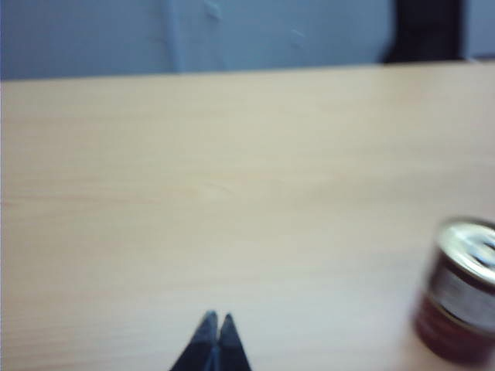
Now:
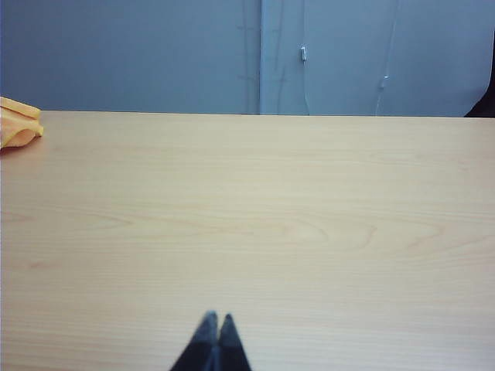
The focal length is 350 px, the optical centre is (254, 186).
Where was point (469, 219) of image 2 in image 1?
[364, 162]
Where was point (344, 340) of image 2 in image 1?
[245, 292]
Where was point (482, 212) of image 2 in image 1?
[375, 155]
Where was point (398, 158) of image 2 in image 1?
[302, 110]
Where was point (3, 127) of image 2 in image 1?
out of view
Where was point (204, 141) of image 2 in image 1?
[99, 107]
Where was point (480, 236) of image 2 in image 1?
[373, 177]
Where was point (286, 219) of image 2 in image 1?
[190, 182]
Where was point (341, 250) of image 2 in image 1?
[245, 205]
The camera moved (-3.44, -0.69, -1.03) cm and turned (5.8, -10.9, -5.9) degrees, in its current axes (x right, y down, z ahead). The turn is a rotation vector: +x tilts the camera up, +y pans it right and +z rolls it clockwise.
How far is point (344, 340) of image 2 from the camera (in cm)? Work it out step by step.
Same point in image 1: (245, 292)
Lens distortion: small
Corrected for the turn = (245, 292) rotated by (-5.8, 10.9, 5.9) degrees = (300, 335)
Shift in x = 300 - 344 = -44 px
Pixels from centre = 300 - 254 = 46 px
Depth = (focal length * move right - pixels from centre * move ahead) / shift = (350 * (-3.44) - 46 * (-1.03)) / (-44) = (-1204 - (-47.38)) / (-44) = -1156.62 / (-44) = 26.3 cm
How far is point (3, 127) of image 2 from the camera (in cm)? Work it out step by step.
Same point in image 1: out of view, so can't triangulate
Estimated depth ~ 52.9 cm
